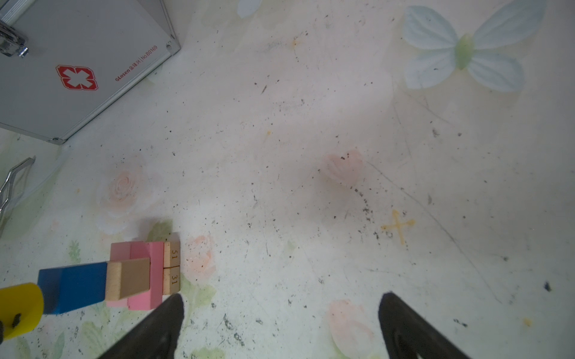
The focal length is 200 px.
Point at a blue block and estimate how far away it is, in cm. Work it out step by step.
Location: (72, 286)
Opposite edges: (71, 266), (76, 308)
Apparent span = sqrt((76 - 71)^2 + (308 - 266)^2) = 42 px
Real span ≈ 3.1 cm
Depth = focal length * real span / apparent span = 200 * 3.1 / 42 = 14.8 cm
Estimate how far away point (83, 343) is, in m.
0.246
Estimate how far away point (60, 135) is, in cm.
30.8
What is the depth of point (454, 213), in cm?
15.9
